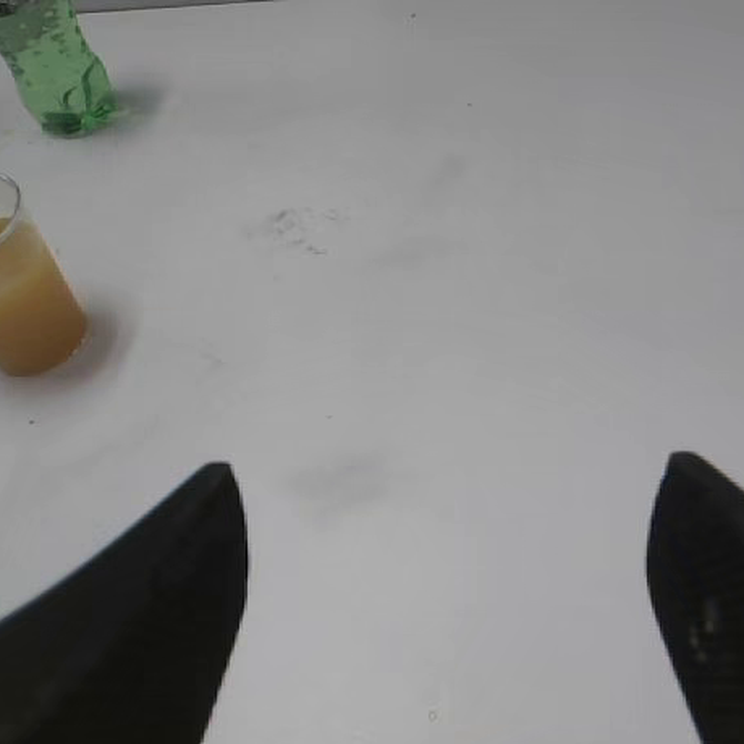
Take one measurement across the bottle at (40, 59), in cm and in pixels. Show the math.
True span ≈ 5.1 cm
Edges: (14, 74), (83, 38)
Apparent span = √((83 - 14)² + (74 - 38)²) = 78 px
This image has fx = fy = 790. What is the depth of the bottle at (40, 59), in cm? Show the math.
Depth = focal length · true span / apparent span = 790 · 5.1 / 78 = 51.7 cm
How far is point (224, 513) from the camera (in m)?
0.108
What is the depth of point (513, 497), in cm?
36.3
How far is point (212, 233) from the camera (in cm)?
49.2
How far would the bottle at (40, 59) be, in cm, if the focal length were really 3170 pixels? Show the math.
Depth = focal length · true span / apparent span = 3170 · 5.1 / 78 = 207.3 cm
